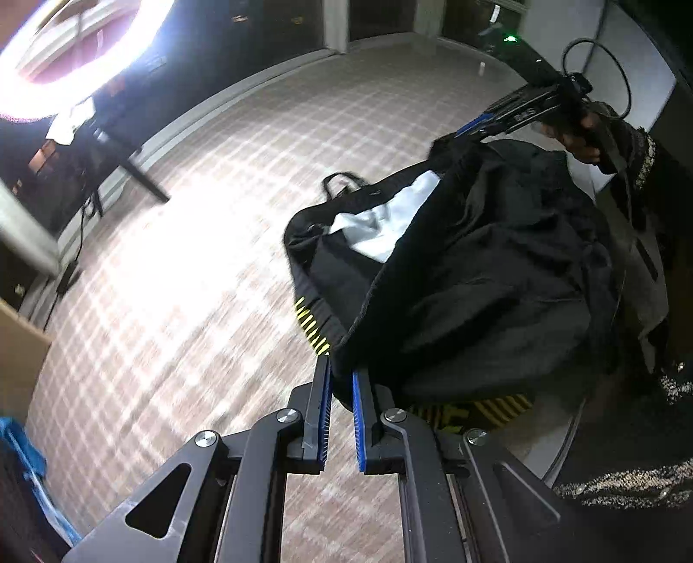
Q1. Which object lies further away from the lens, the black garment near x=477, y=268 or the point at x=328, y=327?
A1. The black garment near x=477, y=268

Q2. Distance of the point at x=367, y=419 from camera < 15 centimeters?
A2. Yes

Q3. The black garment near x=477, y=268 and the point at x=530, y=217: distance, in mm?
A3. Approx. 75 millimeters

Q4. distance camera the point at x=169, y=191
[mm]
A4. Approx. 223 millimeters

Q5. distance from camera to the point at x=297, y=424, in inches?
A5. Approx. 2.8 inches

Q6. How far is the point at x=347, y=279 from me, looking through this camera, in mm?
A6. Approx. 149 millimeters

